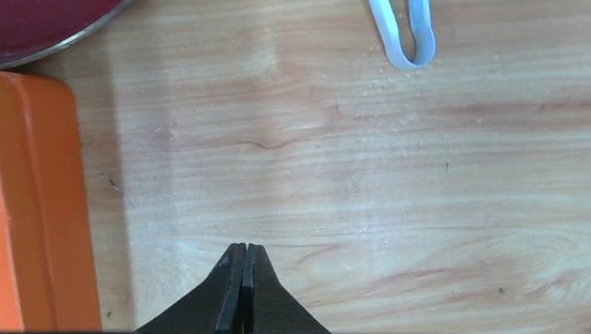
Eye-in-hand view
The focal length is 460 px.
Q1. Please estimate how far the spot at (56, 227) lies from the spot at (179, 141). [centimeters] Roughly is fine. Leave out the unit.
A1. 8

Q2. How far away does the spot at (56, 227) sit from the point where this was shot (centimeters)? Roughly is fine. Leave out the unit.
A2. 22

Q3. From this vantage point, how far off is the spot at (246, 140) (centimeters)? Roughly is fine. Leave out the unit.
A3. 26

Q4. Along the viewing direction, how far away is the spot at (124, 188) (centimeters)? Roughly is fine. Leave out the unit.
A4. 26

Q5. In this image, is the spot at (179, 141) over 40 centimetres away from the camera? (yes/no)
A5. No.

